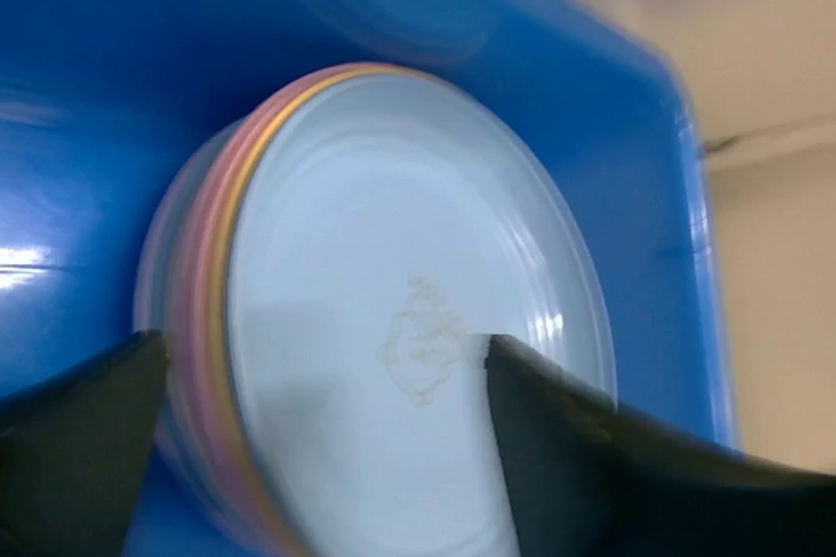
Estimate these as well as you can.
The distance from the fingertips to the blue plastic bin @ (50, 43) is 6 in.
